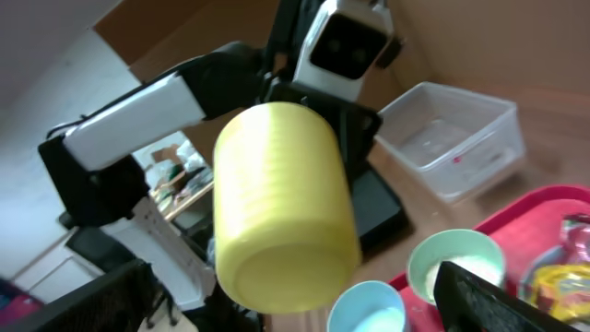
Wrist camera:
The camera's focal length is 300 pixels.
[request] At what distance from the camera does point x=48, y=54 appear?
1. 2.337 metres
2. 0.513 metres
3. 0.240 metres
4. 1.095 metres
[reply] 1
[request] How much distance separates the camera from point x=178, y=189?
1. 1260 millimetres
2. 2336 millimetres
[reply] 2
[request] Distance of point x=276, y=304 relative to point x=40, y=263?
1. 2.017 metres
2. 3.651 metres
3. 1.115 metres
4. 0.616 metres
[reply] 2
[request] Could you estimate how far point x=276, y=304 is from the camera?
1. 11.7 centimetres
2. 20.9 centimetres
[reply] 1
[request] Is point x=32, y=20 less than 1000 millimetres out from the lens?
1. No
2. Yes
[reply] 1
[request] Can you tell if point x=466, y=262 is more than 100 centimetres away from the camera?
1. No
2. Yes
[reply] 1
